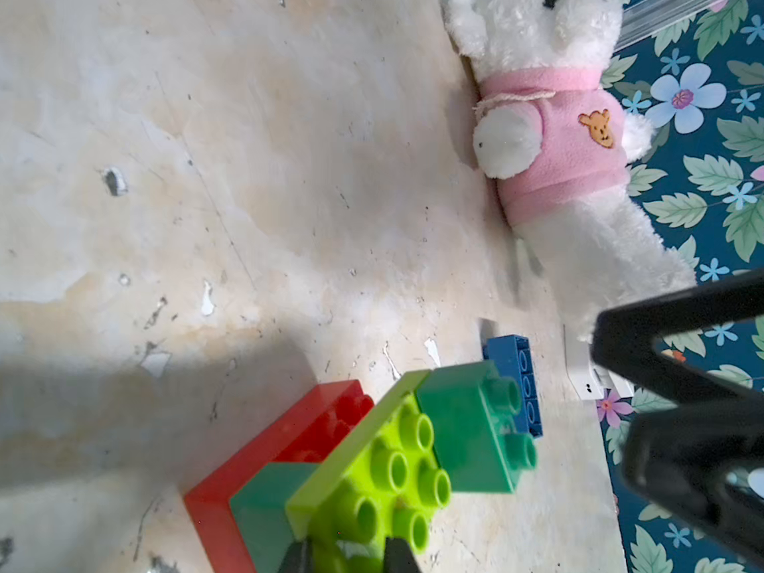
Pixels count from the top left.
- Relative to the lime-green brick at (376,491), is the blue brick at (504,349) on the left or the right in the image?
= right
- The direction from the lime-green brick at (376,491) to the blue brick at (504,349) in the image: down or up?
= up
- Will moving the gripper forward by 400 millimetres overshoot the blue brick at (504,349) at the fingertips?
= Yes
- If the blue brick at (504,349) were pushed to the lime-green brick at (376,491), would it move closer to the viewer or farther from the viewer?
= closer
